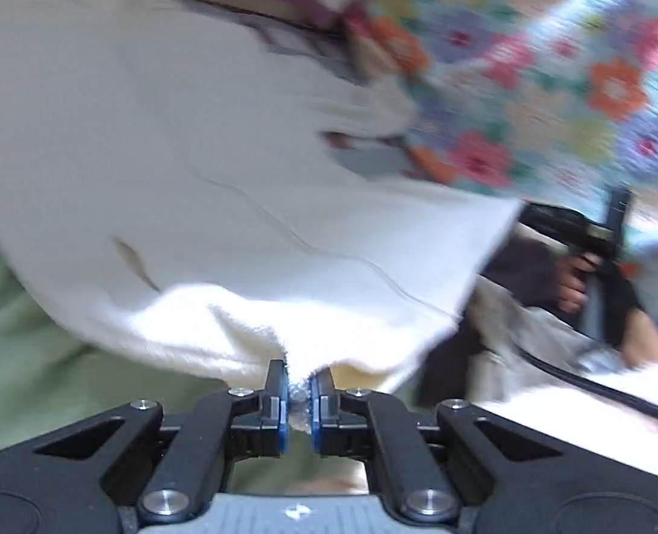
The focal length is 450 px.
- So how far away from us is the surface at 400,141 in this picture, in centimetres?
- about 99.0cm
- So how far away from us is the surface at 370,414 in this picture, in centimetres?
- about 10.1cm
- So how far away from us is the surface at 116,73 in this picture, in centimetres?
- about 44.2cm
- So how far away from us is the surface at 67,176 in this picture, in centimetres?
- about 34.2cm
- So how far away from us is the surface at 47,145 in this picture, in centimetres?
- about 34.0cm
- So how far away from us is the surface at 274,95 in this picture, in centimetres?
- about 66.1cm
